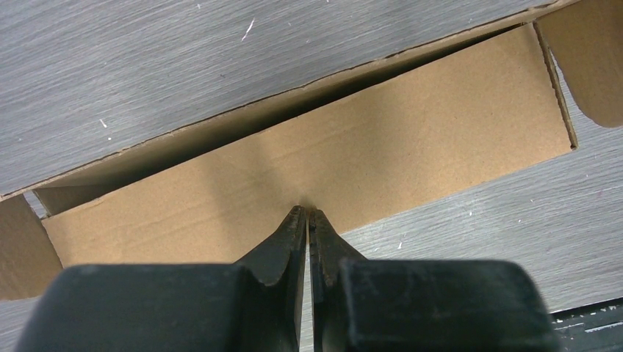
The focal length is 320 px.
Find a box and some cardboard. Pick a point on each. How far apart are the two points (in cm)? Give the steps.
Box: at (408, 142), depth ≈ 14.4 cm
Cardboard: at (459, 122), depth ≈ 14.2 cm
Difference across the image ≈ 2.4 cm
Depth difference = 14.4 − 14.2 = 0.2 cm
Total distance = √(difference across the image² + depth difference²) = √(2.4² + 0.2²) = 2.4 cm
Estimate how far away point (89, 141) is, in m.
0.34
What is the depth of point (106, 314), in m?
0.03
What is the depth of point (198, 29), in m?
0.32
